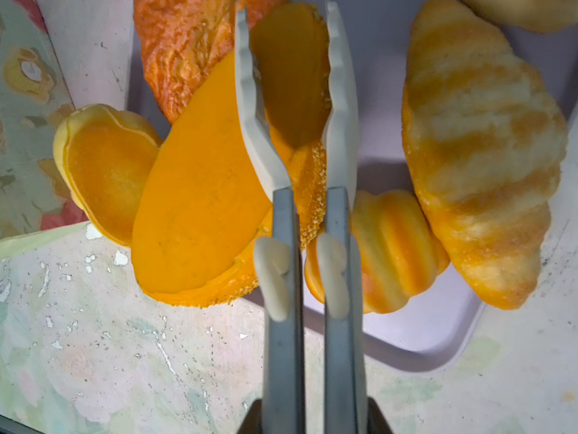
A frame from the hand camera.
The camera sees the surface at x=395, y=422 at a depth of 23 cm.
The direct distance between the surface at x=47, y=115 and the surface at x=130, y=139 works out to 10 cm.
Between the surface at x=118, y=184 and the surface at x=47, y=115, the one closer to the camera is the surface at x=118, y=184.
